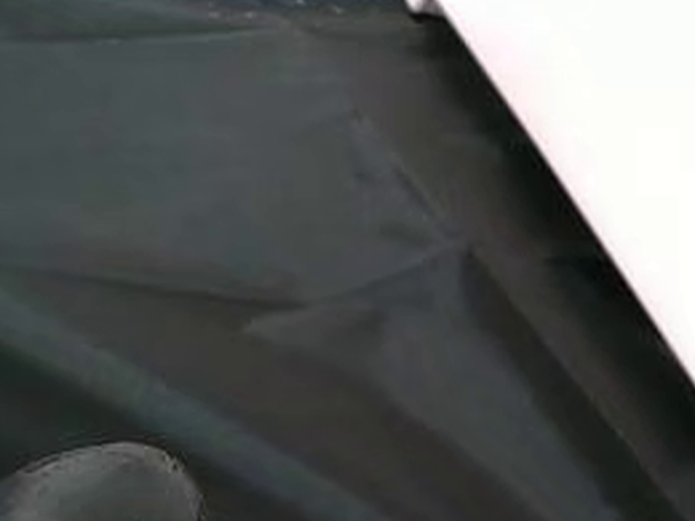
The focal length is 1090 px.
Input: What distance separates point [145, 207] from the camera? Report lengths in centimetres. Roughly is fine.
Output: 37
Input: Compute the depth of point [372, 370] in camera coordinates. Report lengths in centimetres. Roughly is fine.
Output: 28
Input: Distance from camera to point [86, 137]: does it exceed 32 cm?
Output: yes
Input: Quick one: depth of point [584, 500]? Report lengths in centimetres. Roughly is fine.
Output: 23
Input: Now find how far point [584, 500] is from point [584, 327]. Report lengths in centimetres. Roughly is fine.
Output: 8
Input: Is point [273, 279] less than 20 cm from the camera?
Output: no
